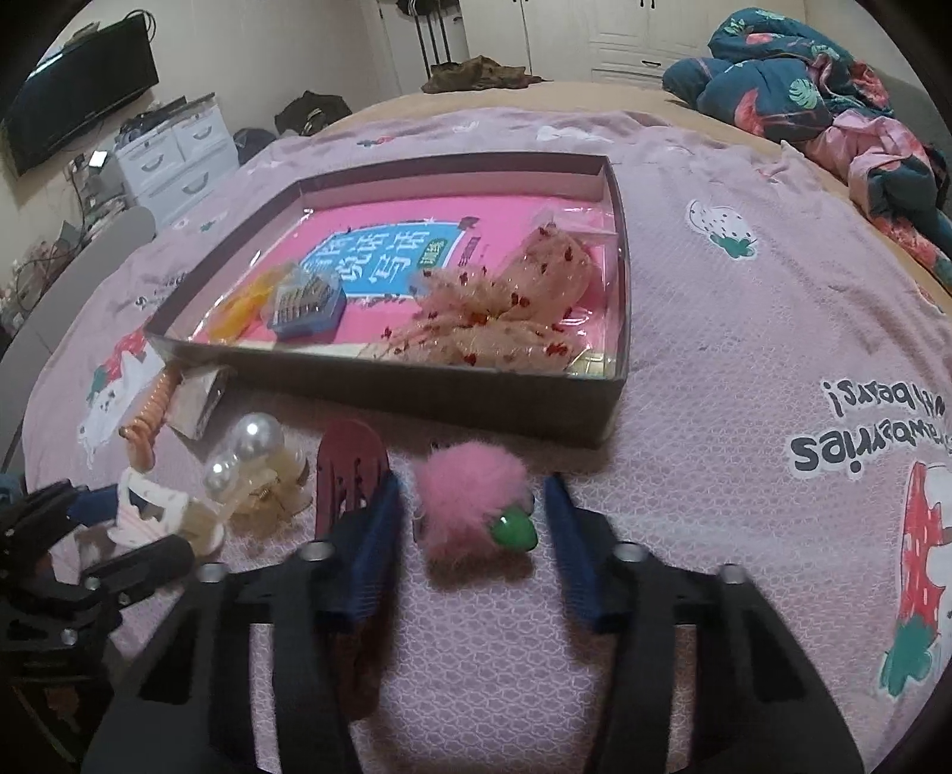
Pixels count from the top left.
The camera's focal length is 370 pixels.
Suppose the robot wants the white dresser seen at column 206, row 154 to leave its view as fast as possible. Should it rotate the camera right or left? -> right
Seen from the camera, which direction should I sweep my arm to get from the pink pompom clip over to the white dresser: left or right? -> left
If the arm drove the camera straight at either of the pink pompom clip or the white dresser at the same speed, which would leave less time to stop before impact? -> the pink pompom clip
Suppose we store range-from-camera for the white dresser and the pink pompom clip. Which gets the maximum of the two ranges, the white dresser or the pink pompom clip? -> the white dresser
